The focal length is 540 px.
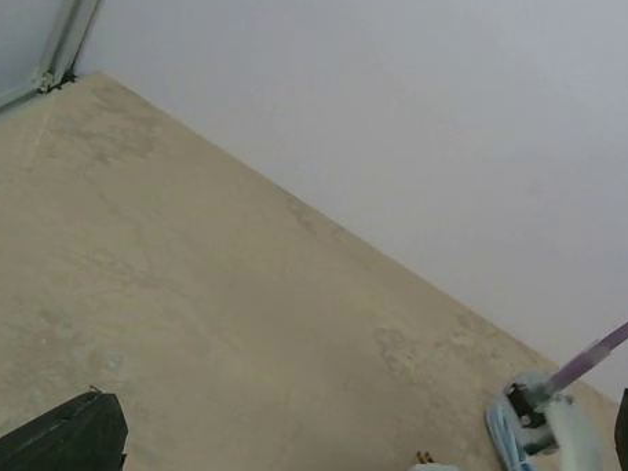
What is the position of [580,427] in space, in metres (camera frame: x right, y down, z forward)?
(0.140, 0.101, 0.271)

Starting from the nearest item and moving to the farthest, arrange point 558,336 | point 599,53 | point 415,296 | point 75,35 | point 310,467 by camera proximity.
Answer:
point 310,467 < point 599,53 < point 75,35 < point 415,296 < point 558,336

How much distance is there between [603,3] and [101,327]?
1.945ft

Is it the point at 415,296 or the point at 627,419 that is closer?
the point at 627,419

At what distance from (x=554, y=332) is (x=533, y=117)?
14.11 inches

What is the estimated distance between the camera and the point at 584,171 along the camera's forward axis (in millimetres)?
659

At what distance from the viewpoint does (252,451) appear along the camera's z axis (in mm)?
434

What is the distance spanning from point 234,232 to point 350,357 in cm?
19.1

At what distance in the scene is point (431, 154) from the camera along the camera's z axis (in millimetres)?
685

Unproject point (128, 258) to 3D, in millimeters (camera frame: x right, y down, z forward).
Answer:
(-168, 21, 507)

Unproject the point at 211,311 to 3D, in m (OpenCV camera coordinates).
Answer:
(-0.095, 0.072, 0.516)

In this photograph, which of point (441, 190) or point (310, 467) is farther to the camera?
point (441, 190)

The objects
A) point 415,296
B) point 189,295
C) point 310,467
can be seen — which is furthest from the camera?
point 415,296

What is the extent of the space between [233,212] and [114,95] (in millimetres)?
210

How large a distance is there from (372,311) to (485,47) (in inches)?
13.40

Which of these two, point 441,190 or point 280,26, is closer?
point 280,26

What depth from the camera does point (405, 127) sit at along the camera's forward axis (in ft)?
2.20

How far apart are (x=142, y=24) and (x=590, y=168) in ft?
1.91

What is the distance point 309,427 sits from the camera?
0.48 m

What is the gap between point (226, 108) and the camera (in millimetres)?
701

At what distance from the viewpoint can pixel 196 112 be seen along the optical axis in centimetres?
71.1

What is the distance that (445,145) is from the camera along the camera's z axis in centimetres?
67.4

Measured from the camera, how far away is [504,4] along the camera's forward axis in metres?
0.57
